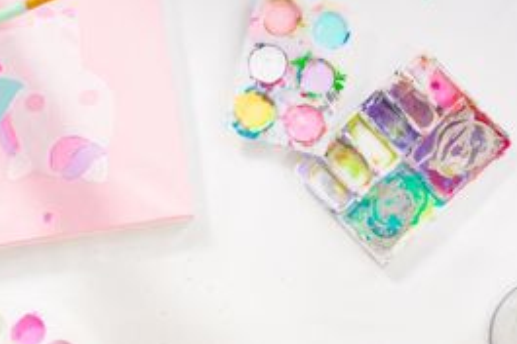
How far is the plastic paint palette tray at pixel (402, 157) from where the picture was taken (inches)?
~30.2 in

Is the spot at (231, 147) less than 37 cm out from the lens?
no

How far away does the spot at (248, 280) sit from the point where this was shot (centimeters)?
~78.7 cm

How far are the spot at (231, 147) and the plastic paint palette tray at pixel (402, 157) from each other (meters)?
~0.129 m

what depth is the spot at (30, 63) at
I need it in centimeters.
~79.2 cm

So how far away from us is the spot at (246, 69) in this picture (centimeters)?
~78.3 cm

